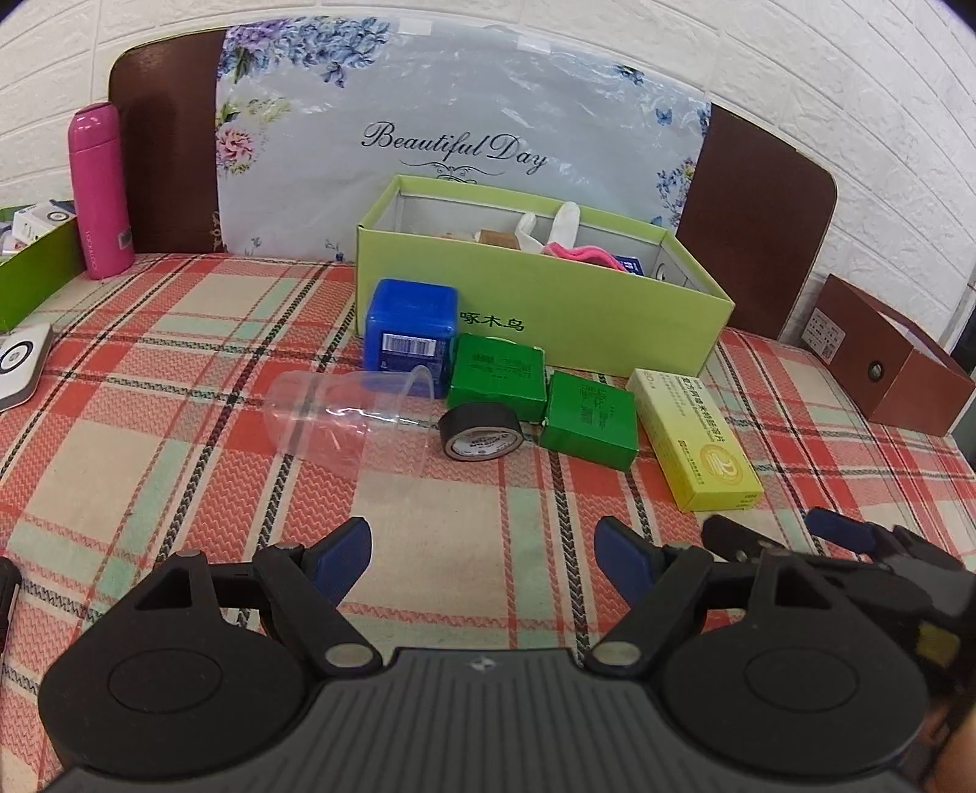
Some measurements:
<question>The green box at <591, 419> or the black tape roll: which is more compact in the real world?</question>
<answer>the black tape roll</answer>
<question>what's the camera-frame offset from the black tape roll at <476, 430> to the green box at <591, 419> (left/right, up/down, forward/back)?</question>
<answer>right by 71 millimetres, up by 6 millimetres, forward by 27 millimetres</answer>
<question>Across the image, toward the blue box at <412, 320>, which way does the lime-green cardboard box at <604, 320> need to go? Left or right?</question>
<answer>left</answer>
